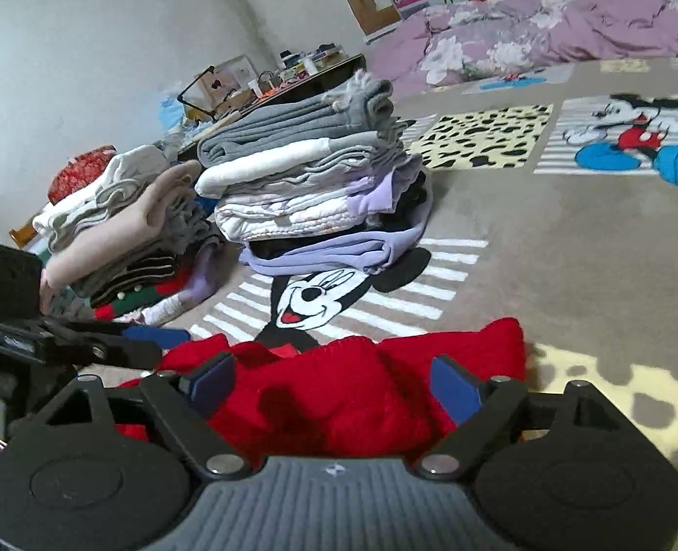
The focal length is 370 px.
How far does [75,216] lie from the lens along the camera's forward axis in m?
0.428

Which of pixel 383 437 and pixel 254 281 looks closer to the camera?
pixel 383 437

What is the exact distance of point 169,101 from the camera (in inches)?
59.62

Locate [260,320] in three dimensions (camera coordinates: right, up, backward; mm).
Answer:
(-85, -49, -385)

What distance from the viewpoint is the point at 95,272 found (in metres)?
0.454

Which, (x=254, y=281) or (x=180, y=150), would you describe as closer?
(x=254, y=281)

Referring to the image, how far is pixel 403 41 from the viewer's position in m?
1.207

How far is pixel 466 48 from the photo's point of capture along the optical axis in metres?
0.959

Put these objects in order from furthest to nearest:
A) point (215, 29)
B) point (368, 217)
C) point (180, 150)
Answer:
point (215, 29)
point (180, 150)
point (368, 217)

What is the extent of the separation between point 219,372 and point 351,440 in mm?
63

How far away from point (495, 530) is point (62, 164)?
72.67 inches

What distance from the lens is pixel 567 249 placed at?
0.855 feet

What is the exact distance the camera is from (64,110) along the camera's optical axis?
48.05 inches

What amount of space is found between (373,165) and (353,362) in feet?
0.798

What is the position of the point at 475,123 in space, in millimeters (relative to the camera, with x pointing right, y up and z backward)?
(261, 290, -622)

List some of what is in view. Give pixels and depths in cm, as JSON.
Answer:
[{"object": "purple duvet", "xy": [583, 18], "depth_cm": 67.7}]

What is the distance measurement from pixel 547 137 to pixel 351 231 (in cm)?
33.1

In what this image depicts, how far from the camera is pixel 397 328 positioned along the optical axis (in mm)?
284
